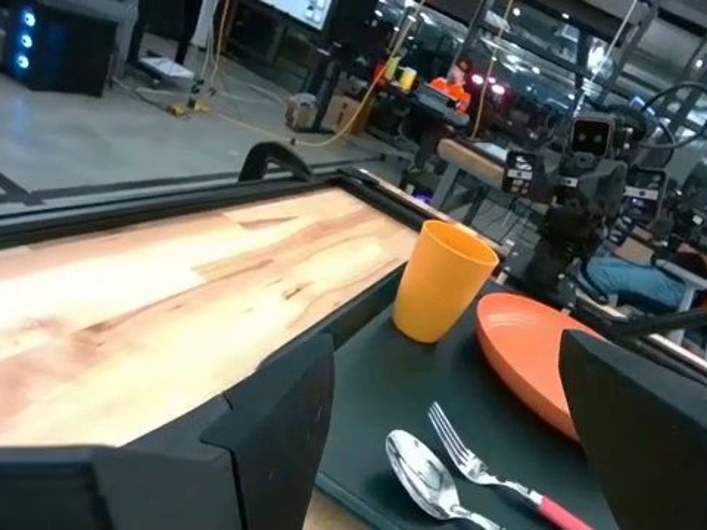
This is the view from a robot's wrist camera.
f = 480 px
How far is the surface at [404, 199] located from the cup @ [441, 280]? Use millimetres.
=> Estimated: 440 mm.
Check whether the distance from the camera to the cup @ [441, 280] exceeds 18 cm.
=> Yes
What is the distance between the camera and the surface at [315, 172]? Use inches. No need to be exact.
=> Roughly 29 in from the viewpoint.
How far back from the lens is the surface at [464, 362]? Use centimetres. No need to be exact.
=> Roughly 45 cm from the viewpoint.
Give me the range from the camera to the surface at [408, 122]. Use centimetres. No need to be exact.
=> Close to 418 cm.
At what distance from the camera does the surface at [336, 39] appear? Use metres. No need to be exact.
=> It's 3.94 m away.
